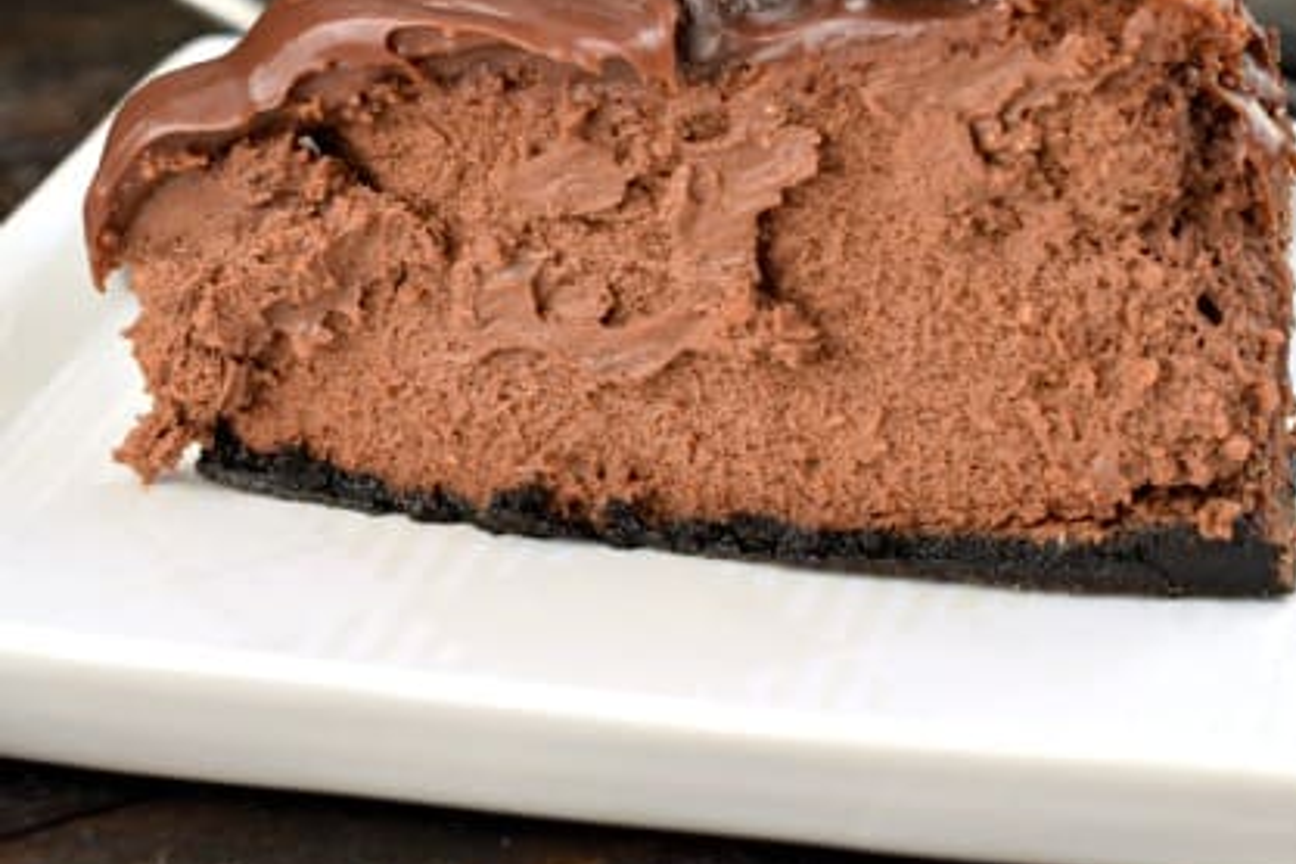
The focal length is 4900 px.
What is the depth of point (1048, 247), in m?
0.428
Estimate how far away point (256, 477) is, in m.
0.443
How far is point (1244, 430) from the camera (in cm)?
42.9
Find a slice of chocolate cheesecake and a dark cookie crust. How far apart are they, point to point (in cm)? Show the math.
Slice of chocolate cheesecake: pixel (769, 194), depth ≈ 43.0 cm
Dark cookie crust: pixel (787, 542), depth ≈ 43.4 cm
Offset in the image plane ≈ 3.1 cm
Depth offset = 43.4 - 43.0 = 0.4 cm
Total distance = sqrt(offset in the image plane^2 + depth offset^2) = sqrt(3.1^2 + 0.4^2) = 3.1 cm
